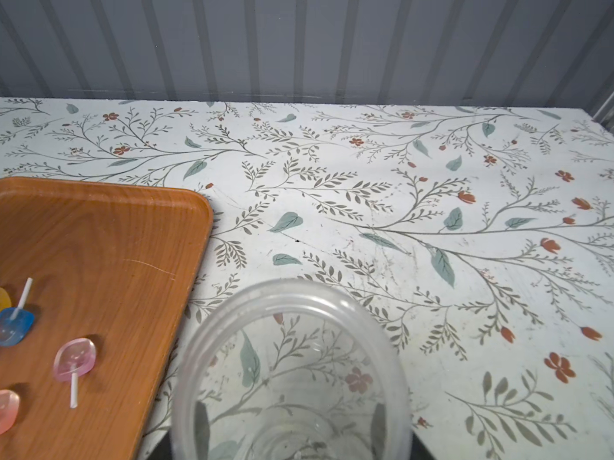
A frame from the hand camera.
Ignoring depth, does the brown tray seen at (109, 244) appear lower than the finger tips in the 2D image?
No.
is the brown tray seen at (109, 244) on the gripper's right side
No.
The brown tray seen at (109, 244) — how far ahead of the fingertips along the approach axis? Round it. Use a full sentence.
The along-axis distance from the fingertips to the brown tray seen at (109, 244) works out to 15 centimeters.
